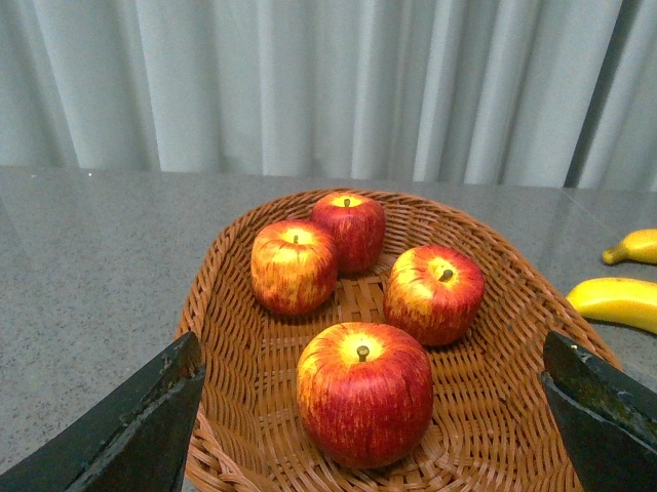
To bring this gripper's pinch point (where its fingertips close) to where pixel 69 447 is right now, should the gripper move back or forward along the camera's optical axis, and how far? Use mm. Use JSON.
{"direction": "back", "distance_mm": 39}

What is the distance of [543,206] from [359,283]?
1.182 feet

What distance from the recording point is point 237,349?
0.27m

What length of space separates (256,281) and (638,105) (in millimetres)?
635

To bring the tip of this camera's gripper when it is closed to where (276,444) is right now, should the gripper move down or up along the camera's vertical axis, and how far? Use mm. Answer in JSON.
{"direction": "down", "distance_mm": 87}

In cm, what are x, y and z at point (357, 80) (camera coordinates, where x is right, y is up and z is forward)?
(4.3, 25.1, 59.6)

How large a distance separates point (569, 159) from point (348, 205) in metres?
0.46

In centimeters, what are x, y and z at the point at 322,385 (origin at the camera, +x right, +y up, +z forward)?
(-0.3, -6.4, 19.7)

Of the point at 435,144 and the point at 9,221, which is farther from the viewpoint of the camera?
the point at 435,144

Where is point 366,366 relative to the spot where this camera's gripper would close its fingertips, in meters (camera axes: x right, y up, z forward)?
(0.010, -0.034, 0.097)

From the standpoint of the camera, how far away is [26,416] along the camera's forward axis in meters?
0.26

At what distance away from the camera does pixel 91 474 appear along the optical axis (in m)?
0.06

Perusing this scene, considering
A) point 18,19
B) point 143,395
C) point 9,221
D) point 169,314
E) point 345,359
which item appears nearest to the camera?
point 143,395

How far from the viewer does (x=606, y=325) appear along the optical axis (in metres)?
0.35

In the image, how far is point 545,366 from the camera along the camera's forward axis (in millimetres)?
95

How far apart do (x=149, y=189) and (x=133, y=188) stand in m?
0.02

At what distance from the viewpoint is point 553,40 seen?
565 millimetres

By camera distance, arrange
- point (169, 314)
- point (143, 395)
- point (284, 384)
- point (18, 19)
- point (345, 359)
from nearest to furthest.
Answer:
1. point (143, 395)
2. point (345, 359)
3. point (284, 384)
4. point (169, 314)
5. point (18, 19)

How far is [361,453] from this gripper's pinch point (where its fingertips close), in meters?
0.12

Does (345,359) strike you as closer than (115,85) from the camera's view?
Yes

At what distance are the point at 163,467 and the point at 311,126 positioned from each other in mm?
611

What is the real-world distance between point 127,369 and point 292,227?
159mm

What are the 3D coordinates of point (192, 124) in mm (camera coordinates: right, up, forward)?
(-210, 197, 629)

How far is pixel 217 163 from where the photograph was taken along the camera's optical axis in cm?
68.1

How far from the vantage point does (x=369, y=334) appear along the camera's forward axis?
8.71 inches

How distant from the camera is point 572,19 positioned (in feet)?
1.78

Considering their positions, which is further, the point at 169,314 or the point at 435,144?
the point at 435,144
